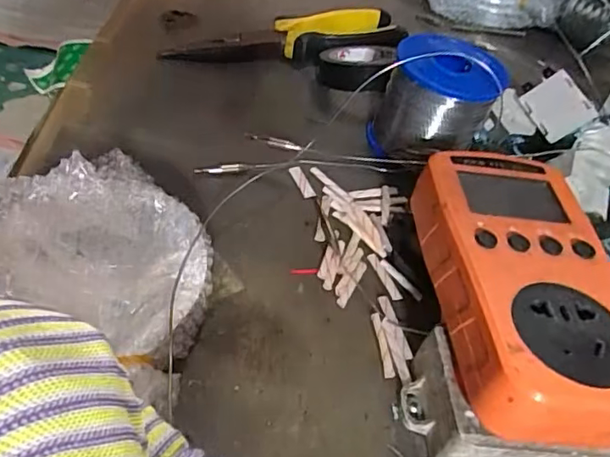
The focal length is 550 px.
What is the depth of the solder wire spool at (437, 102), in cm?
33.9
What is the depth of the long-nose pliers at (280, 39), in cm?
41.5
